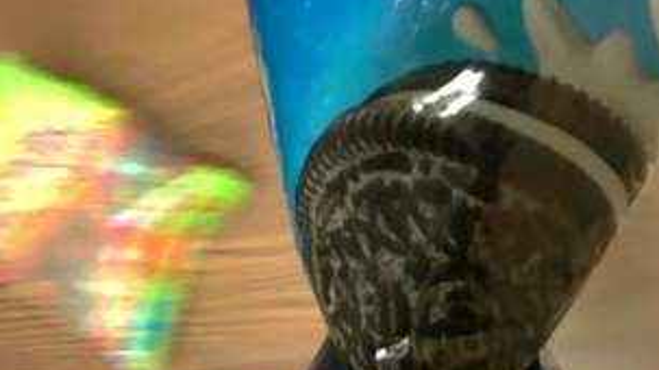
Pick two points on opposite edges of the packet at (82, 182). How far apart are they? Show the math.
Real size ≈ 12.5 cm
Edges: (25, 284), (124, 110)
Apparent size = sqrt((124 - 25)^2 + (284 - 110)^2) = 200 px
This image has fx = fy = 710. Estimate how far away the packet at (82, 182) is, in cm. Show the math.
Depth = focal length * real size / apparent size = 710 * 12.5 / 200 = 44.4 cm
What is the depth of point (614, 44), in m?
0.069
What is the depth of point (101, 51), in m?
0.437
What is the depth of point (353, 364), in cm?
7.0
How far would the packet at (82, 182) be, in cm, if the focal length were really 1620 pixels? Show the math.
Depth = focal length * real size / apparent size = 1620 * 12.5 / 200 = 101.2 cm
